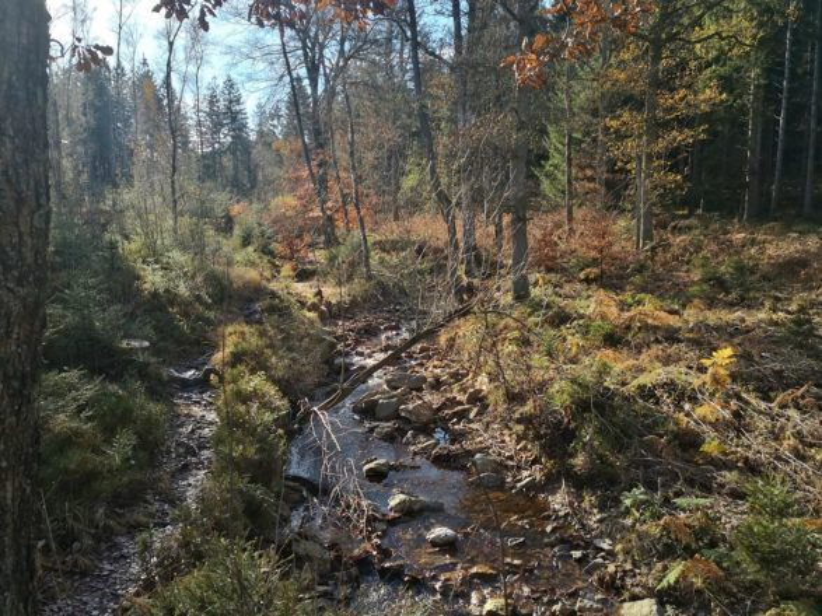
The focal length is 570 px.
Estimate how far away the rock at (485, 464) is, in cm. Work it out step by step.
Edges: (471, 465), (501, 465)
Physical size ~ 36.6 cm
Apparent size = 501 - 471 = 30 px
Depth = focal length * physical size / apparent size = 570 * 36.6 / 30 = 695.4 cm
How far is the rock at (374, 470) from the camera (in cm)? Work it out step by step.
Edges: (362, 470), (390, 470)
Physical size ~ 35.8 cm
Apparent size = 390 - 362 = 28 px
Depth = focal length * physical size / apparent size = 570 * 35.8 / 28 = 728.8 cm
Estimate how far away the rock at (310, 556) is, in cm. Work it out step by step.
Edges: (292, 541), (331, 563)
Physical size ~ 40.9 cm
Apparent size = sqrt((331 - 292)**2 + (563 - 541)**2) = 45 px
Depth = focal length * physical size / apparent size = 570 * 40.9 / 45 = 518.1 cm
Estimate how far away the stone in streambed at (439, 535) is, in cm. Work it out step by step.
Edges: (425, 538), (458, 536)
Physical size ~ 32.7 cm
Apparent size = sqrt((458 - 425)**2 + (538 - 536)**2) = 33 px
Depth = focal length * physical size / apparent size = 570 * 32.7 / 33 = 564.8 cm
